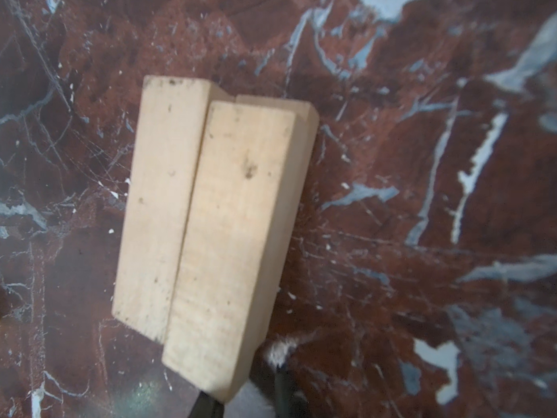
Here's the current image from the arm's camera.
Centering the tool tip on the pale wood block seen at column 257, row 142 calls for a sideways translation of 0.4 cm right.
Aiming the end effector at the pale wood block seen at column 257, row 142 requires, in the camera image, a move up.
The fingertips would come level with the pale wood block seen at column 257, row 142 after a forward move of 0.8 cm.
